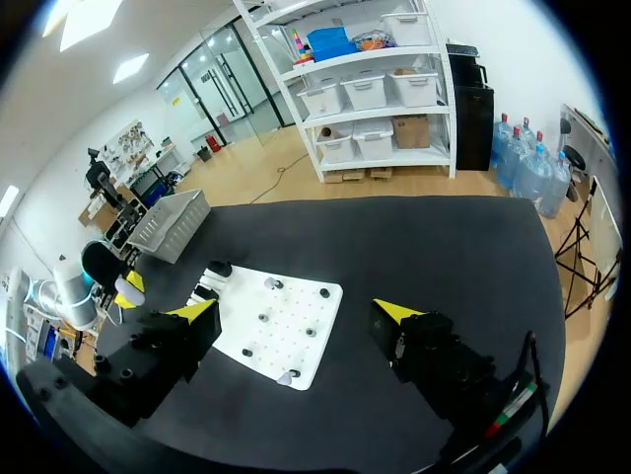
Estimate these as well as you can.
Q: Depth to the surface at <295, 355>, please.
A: Approx. 0.8 ft.
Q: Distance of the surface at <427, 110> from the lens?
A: Approx. 3.3 ft.
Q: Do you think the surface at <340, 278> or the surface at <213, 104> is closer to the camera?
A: The surface at <340, 278>.
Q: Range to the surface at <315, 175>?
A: Approx. 6.5 ft.
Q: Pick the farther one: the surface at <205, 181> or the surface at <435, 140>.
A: The surface at <205, 181>.
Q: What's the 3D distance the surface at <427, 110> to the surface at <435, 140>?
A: Approx. 1.8 ft.
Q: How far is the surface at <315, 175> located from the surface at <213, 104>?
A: Approx. 10.0 ft.
